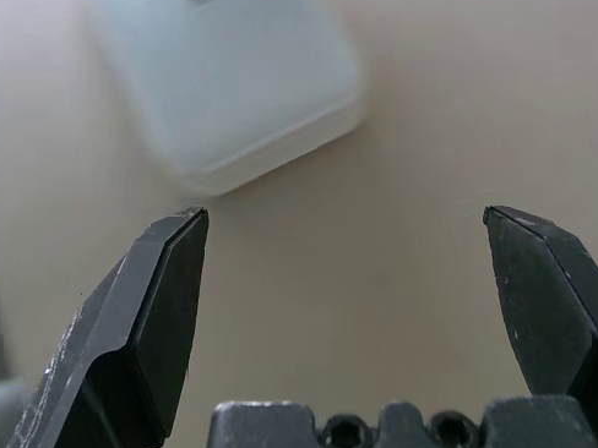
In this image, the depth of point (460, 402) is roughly 17.0 cm.
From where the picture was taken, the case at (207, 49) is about 20.3 cm away.
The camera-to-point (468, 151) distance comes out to 20.2 cm.
